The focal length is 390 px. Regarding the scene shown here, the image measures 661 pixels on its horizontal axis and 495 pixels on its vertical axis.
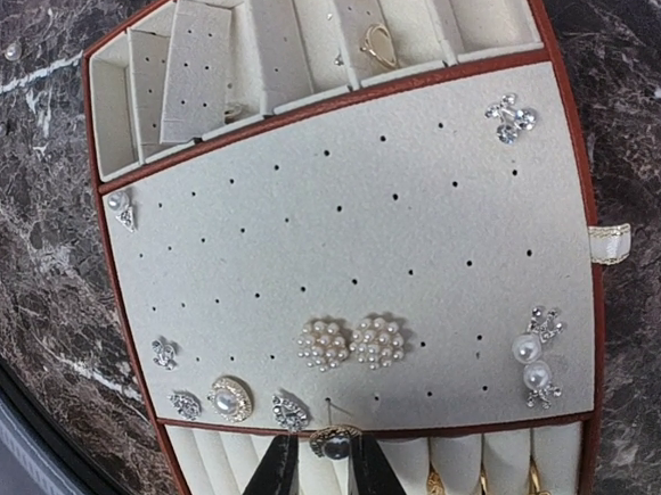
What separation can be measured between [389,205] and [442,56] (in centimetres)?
4.9

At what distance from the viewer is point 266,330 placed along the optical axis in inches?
4.28

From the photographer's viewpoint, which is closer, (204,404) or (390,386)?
(390,386)

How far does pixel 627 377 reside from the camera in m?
0.096

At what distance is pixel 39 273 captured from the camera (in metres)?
0.186

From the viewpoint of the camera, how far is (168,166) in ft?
0.375

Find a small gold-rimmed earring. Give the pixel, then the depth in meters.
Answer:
[335,443], 0.085 meters

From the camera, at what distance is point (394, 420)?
0.099 m

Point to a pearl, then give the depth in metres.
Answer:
(11,50), 0.169 metres

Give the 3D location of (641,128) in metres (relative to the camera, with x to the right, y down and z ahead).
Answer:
(0.092, -0.035, 0.087)

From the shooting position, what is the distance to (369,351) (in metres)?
0.093

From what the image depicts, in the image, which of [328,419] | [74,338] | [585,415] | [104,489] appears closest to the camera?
[585,415]

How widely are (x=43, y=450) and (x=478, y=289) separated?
0.333 metres

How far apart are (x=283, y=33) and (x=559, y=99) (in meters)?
0.079

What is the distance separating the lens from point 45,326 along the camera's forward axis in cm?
19.2

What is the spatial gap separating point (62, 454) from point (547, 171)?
1.085 ft

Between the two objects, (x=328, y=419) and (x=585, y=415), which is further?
(x=328, y=419)

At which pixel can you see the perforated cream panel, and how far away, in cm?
[367,206], 9.4 cm

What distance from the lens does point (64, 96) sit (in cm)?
16.1

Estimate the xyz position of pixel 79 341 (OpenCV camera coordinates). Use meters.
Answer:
(-0.137, 0.051, 0.179)
